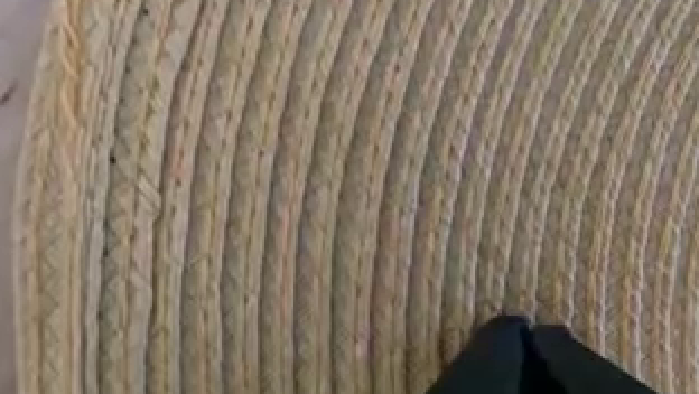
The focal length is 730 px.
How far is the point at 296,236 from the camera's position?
9.5 centimetres

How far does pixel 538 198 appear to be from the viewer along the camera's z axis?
0.331 feet

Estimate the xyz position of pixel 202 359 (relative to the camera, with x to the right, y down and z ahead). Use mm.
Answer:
(-18, 20, 92)

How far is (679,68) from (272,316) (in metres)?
0.070

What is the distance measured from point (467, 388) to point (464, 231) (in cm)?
2.7

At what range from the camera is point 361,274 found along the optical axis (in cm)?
9.7

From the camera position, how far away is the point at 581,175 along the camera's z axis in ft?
0.335

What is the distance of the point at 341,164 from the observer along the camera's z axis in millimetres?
96

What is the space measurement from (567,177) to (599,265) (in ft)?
0.046

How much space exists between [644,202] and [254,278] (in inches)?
2.27

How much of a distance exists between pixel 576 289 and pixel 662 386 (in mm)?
22

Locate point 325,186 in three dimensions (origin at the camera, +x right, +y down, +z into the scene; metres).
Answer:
(-0.003, -0.001, 0.096)

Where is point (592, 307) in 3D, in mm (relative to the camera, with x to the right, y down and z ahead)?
(36, 16, 103)

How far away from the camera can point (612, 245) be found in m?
0.103

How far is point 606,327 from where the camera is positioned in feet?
0.342

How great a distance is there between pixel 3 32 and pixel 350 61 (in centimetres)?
3.9

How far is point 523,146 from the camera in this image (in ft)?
0.330

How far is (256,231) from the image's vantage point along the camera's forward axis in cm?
9.3
